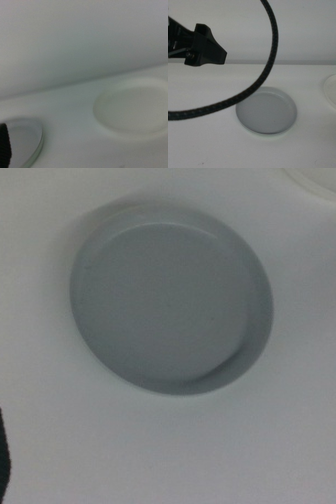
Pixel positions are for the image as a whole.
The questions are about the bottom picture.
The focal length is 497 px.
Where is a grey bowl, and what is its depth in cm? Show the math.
Location: (171, 297)
Edge pixels: (71, 299), (272, 299)
Apparent size = 272 - 71 = 201 px
True size: about 18.7 cm
Depth = focal length * true size / apparent size = 497 * 18.7 / 201 = 46.2 cm
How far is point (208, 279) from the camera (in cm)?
46.9
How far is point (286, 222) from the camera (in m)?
0.53
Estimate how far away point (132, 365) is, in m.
0.42
